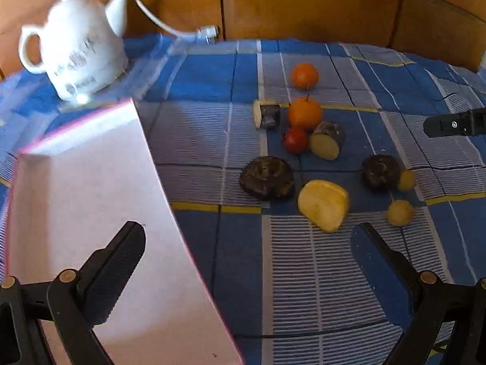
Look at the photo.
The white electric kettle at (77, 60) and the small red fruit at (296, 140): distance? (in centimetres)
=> Just about 32.8 cm.
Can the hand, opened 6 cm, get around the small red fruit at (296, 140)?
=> yep
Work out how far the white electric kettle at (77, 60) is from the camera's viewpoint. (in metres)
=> Approximately 0.283 m.
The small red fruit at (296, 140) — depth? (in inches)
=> I'd say 9.7 in.
